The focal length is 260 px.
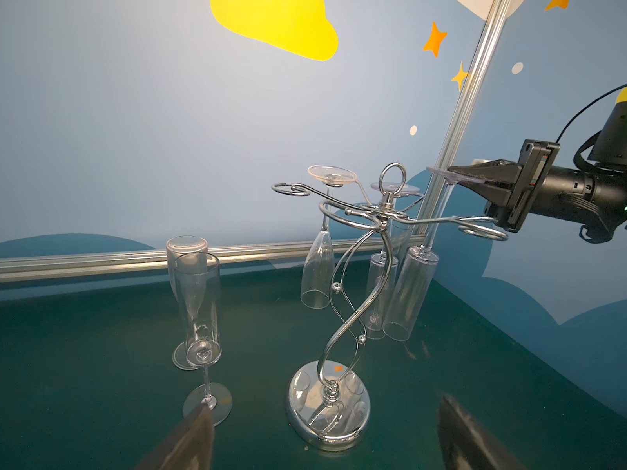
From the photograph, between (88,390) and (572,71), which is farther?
(572,71)

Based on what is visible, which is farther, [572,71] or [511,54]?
[511,54]

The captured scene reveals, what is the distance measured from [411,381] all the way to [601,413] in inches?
16.53

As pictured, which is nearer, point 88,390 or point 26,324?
point 88,390

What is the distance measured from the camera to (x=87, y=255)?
1.745 feet

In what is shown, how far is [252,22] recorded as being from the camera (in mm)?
519

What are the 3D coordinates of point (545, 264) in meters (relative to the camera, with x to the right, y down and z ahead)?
(0.593, 0.071, 0.648)

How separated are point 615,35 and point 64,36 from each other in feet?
3.246

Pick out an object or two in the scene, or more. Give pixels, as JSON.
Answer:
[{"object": "wine glass rack", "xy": [388, 201]}]

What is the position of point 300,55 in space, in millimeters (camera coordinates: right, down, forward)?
(-26, -338, 577)

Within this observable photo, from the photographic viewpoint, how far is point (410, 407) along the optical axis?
1.438 ft

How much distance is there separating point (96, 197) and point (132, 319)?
0.735ft

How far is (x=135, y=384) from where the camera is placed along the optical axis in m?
0.403

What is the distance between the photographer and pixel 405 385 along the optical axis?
476 millimetres

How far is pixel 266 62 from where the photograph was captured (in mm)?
554

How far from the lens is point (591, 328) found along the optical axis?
1.866 ft

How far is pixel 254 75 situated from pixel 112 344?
533 millimetres

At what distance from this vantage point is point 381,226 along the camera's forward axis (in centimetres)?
28.6
